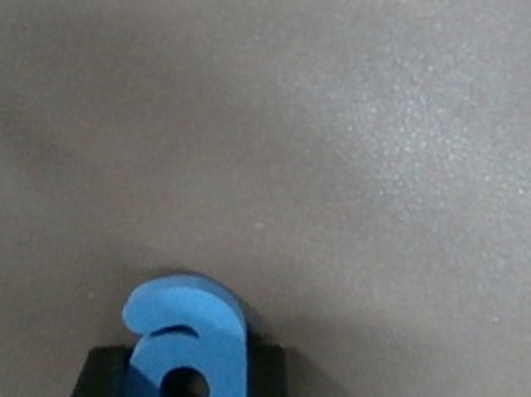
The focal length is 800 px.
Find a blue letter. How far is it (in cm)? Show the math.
Pixel: (186, 323)
Opposite edges: (127, 366), (247, 363)
Size in pixels = sqrt((247 - 127)^2 + (366 - 363)^2) = 120 px
Physical size ≈ 2.2 cm
Depth = focal length * physical size / size in pixels = 800 * 2.2 / 120 = 14.7 cm
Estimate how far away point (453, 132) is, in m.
0.155
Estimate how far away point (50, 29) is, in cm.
15.2
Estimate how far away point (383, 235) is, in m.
0.156
